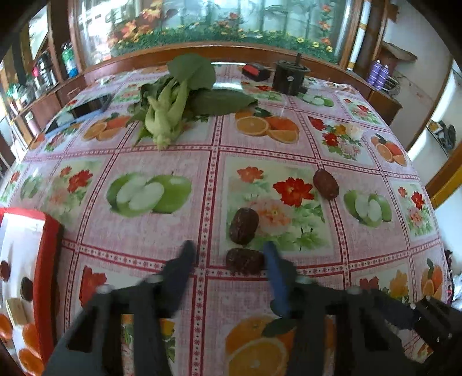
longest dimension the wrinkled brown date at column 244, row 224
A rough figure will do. 0.03 m.
